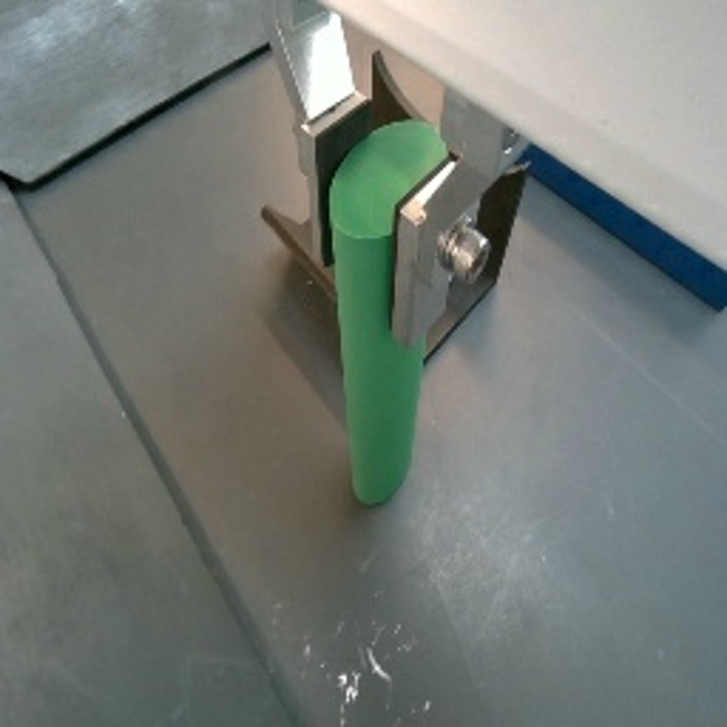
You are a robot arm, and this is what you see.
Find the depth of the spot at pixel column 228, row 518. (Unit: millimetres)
about 242 mm

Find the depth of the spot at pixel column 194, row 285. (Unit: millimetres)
about 309 mm

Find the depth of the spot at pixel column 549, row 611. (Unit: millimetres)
about 220 mm

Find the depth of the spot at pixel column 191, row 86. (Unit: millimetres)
about 397 mm

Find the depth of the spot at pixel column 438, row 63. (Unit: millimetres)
about 81 mm

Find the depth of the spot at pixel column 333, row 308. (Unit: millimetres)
about 299 mm

